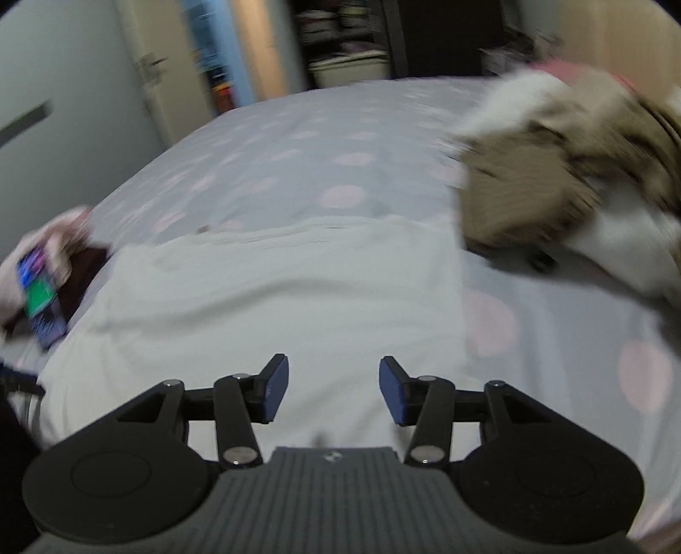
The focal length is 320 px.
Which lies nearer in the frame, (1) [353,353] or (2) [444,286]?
(1) [353,353]

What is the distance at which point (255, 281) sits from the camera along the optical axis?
0.33 meters

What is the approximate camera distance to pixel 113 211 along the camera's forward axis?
0.69 metres

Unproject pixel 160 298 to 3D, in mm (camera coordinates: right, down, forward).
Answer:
(-220, 14, 353)

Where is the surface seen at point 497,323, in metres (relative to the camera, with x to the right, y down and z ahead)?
(0.138, 0.032, 0.250)

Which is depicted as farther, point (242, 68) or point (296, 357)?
point (242, 68)

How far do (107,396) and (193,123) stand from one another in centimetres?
253.8

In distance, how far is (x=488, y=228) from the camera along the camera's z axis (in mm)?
278

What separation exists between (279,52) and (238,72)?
134.3cm

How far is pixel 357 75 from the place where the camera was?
6.939 feet

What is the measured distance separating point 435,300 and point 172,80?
8.366 ft

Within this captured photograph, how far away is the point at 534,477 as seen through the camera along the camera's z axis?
0.04 metres

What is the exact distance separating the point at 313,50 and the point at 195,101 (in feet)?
3.47

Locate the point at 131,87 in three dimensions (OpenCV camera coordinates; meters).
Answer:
(-1.406, -1.354, 1.506)

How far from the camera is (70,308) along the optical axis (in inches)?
15.19

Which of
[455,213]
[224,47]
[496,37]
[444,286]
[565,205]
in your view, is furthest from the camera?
[224,47]

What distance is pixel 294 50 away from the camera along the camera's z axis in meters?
1.98

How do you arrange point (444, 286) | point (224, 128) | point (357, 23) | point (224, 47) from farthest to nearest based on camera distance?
point (224, 47), point (357, 23), point (224, 128), point (444, 286)

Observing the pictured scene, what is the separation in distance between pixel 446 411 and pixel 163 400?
0.265ft

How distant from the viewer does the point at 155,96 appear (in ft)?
5.47

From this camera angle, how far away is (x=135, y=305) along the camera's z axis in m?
0.36

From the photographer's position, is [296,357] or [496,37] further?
[496,37]

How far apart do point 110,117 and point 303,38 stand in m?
1.61
